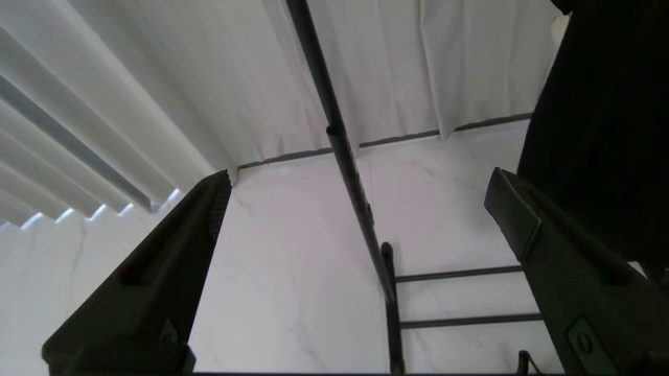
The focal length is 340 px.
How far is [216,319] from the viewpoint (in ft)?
3.872

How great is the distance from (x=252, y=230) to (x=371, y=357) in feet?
2.178

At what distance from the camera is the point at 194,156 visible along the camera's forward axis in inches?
54.00

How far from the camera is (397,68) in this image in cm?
123.1

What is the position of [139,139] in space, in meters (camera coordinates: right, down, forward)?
(-0.745, -0.193, 1.309)

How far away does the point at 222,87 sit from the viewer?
1.248 meters

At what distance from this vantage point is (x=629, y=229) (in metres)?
0.637

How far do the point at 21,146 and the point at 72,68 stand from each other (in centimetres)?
47.6

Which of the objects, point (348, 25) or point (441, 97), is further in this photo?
point (441, 97)

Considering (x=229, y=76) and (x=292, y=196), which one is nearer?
(x=229, y=76)

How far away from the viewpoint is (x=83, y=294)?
138.6cm

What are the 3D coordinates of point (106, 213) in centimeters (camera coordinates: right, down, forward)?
(-109.8, 11.9, 163.9)

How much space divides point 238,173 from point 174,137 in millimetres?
348

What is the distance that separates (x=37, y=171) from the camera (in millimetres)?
1422

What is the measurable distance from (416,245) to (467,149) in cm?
46.8

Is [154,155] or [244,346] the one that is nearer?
[244,346]

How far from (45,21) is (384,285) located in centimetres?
120.9

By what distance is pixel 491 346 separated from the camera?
932 millimetres

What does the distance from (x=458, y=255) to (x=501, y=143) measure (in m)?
0.515

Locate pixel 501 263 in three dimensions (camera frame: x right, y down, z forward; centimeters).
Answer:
(52.9, 23.4, 105.7)

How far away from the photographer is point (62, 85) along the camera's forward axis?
1.128m
